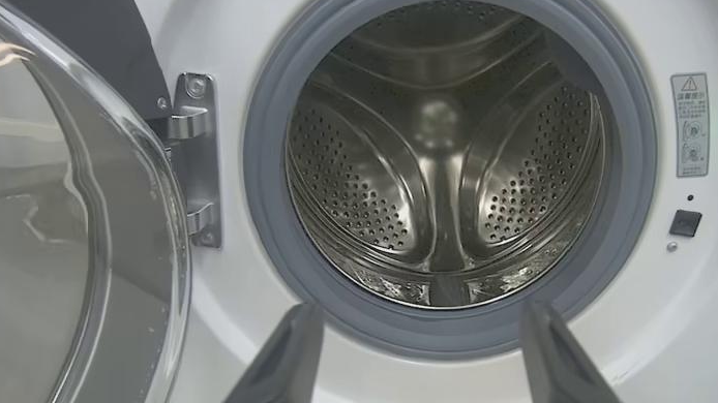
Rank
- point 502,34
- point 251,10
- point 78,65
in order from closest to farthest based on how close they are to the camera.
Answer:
point 78,65, point 251,10, point 502,34

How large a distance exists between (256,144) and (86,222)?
160 mm

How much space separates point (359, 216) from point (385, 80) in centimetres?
22.3

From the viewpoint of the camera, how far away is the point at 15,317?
294mm

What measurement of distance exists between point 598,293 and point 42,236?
0.43 meters

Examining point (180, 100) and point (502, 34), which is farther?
point (502, 34)

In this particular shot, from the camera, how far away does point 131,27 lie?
0.35 metres

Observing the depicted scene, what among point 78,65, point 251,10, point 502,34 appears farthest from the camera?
point 502,34

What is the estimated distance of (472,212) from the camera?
81.9 centimetres

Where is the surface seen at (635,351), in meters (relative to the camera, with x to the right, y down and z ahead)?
(0.270, 0.145, 0.449)

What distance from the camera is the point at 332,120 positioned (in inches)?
32.23

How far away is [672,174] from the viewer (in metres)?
0.41

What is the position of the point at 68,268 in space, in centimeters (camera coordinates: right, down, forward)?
(-16.9, 4.1, 31.4)

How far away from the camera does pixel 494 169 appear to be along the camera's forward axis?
79.1cm

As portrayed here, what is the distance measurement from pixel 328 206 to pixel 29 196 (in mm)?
589

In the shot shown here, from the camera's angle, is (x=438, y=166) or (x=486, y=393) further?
(x=438, y=166)

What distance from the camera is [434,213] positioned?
831mm

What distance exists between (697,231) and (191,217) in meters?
0.44

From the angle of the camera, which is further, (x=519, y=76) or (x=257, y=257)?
(x=519, y=76)

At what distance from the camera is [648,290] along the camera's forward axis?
0.44 metres

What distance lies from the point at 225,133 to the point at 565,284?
333 millimetres

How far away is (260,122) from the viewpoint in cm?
43.7

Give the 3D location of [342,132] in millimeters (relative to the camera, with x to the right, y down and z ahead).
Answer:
(-21, -104, 824)
